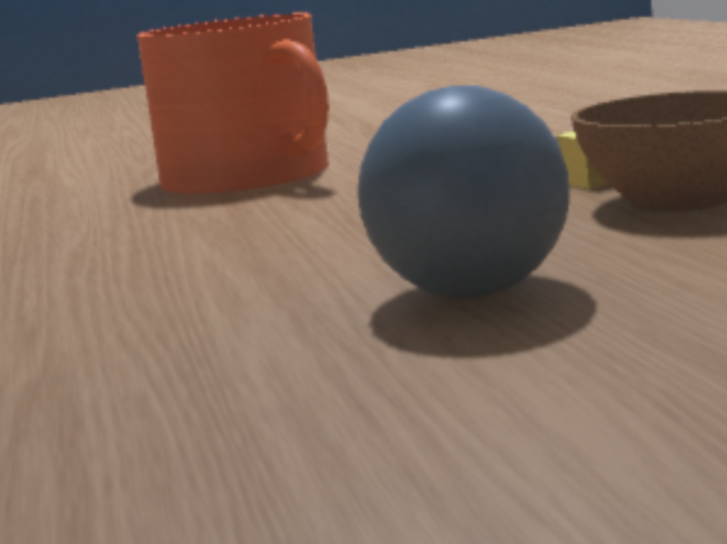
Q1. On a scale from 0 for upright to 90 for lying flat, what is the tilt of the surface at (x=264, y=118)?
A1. Around 0 deg.

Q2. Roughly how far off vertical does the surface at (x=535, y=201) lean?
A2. Around 0 deg.

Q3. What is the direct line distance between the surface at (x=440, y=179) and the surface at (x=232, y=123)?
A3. Around 0.26 m.

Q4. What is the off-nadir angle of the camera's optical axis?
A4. Around 75 deg.

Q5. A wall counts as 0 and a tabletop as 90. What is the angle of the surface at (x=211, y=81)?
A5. Around 0 deg.

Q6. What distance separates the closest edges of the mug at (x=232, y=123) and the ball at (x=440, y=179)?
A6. Around 0.17 m.

